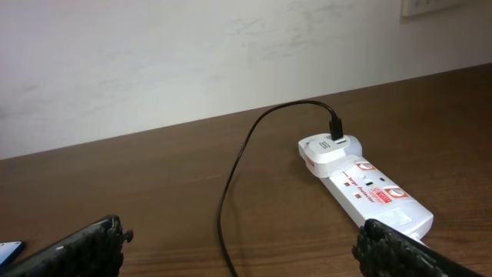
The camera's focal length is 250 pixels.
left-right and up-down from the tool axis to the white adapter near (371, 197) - right 14.2 cm / down 10.5 cm
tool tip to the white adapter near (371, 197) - 23.4 cm
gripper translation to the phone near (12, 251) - left 33.4 cm / down 22.6 cm / forward 18.3 cm
